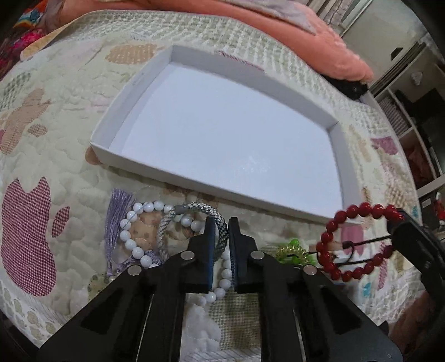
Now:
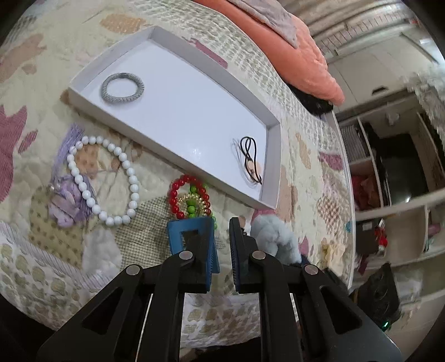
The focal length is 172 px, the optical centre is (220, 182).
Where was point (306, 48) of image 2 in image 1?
[323, 32]
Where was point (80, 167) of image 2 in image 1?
[141, 244]
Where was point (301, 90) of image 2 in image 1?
[335, 77]
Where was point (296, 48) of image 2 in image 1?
[315, 35]
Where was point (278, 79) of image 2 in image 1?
[312, 72]
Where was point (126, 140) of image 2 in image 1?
[193, 194]
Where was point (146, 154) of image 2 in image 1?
[225, 206]
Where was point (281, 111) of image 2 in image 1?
[329, 107]
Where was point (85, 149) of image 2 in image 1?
[142, 220]
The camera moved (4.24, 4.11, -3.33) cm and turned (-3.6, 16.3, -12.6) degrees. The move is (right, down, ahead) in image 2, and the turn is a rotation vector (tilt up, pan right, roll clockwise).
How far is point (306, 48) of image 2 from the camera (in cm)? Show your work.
In image 1: (323, 32)
Lens distortion: too large to triangulate
Depth ≈ 49.5 cm
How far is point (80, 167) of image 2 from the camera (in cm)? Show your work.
In image 1: (141, 244)
Lens distortion: too large to triangulate
Depth ≈ 13.7 cm
